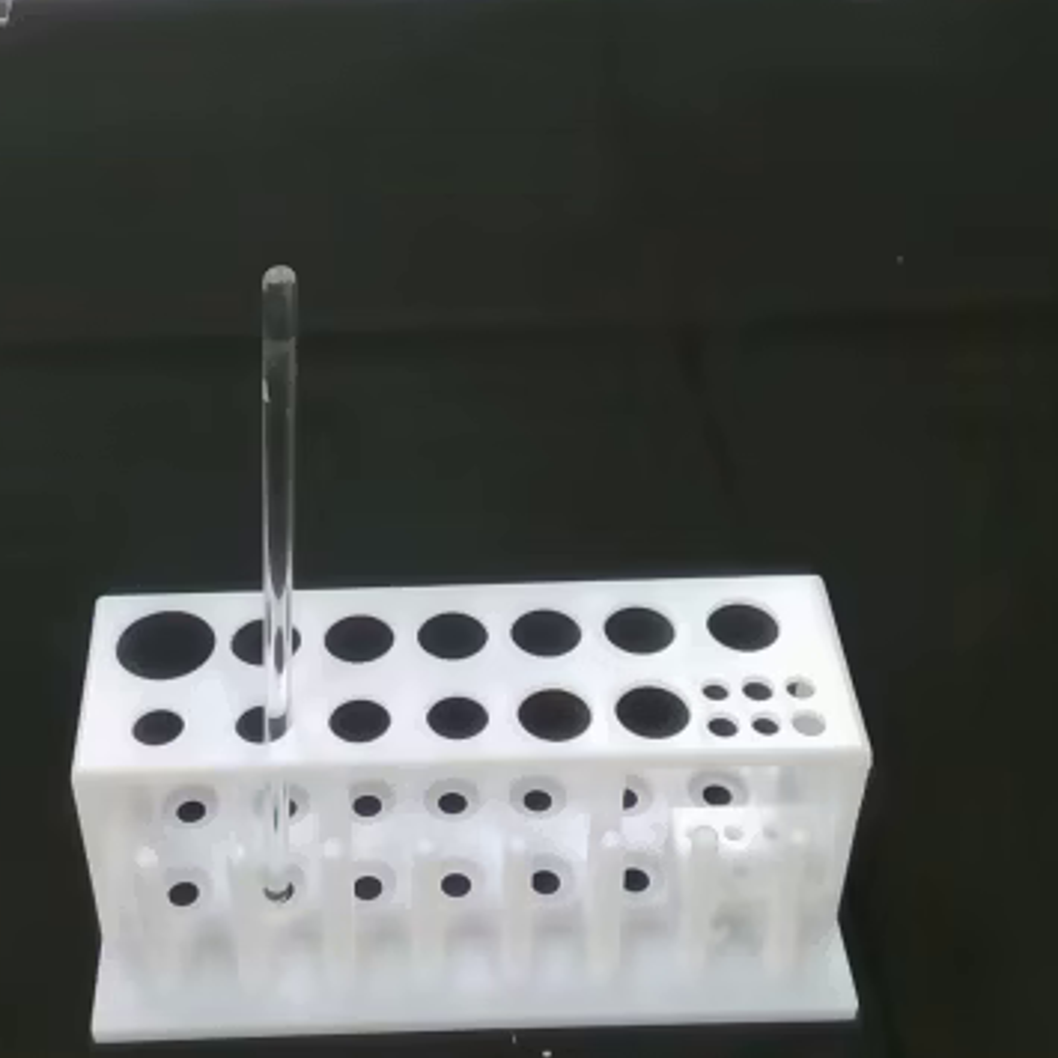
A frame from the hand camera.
[request] Please estimate the real-world length of the white test tube rack, taking its longest visible dimension. Report lengths in metres.
[reply] 0.227 m.
[request] Give your best guess for how wide the white test tube rack is. Report lengths in metres.
[reply] 0.132 m.
[request] what depth is the white test tube rack at
Report lengths in metres.
[reply] 0.539 m.
